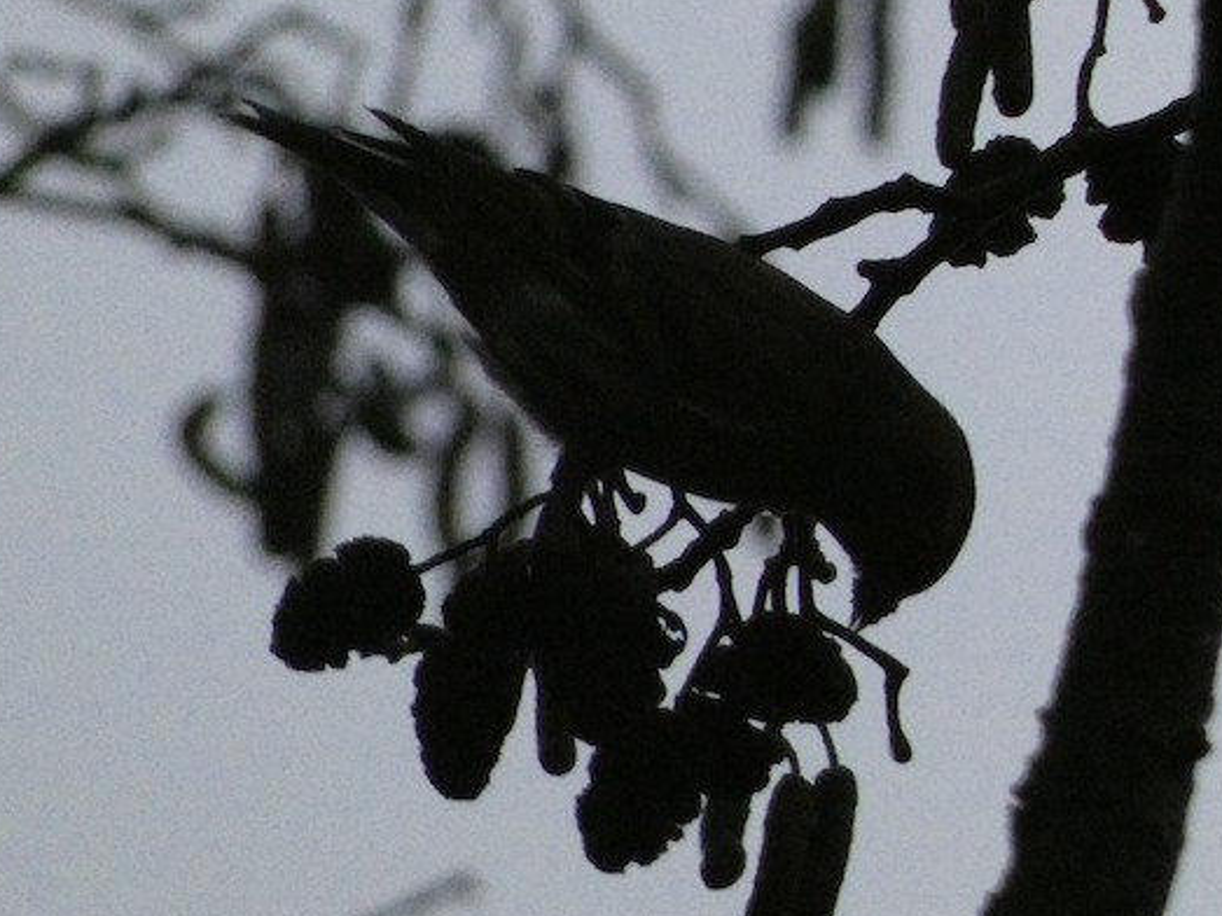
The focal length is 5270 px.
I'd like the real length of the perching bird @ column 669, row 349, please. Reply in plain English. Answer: The longest measurement of the perching bird @ column 669, row 349 is around 0.114 metres.
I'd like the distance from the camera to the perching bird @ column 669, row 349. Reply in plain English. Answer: Seen from the camera, the perching bird @ column 669, row 349 lies at a depth of 0.703 metres.
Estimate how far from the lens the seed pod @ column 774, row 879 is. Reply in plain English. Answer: The seed pod @ column 774, row 879 sits 0.724 metres from the camera.
